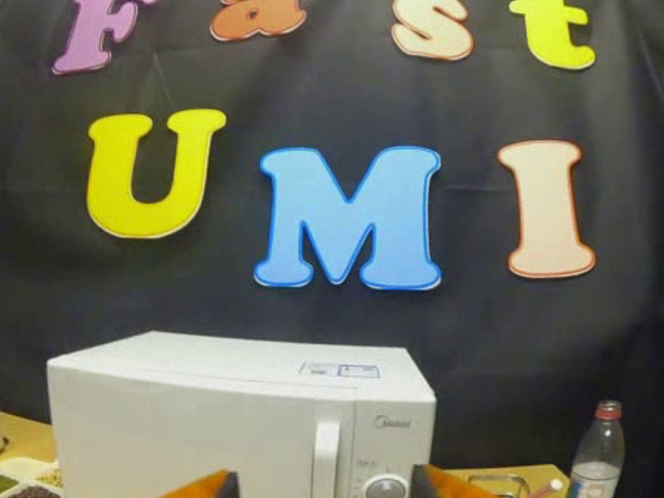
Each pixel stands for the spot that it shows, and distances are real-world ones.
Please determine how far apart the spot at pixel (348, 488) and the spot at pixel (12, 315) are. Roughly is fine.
833 millimetres
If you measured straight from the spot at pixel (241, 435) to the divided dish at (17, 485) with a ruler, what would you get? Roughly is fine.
383 millimetres
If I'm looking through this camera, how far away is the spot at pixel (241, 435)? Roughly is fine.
405 millimetres
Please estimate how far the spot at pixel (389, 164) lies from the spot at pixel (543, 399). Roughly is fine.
562 millimetres
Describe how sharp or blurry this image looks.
The image is somewhat soft and low in detail, though the large letters are still easy to read.
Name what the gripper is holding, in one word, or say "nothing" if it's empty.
Nothing
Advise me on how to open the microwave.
Grip the vertical handle on the right side of the door and pull it gently toward you while keeping the microwave steady.
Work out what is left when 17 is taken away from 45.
Taking 17 away from 45 leaves 28.
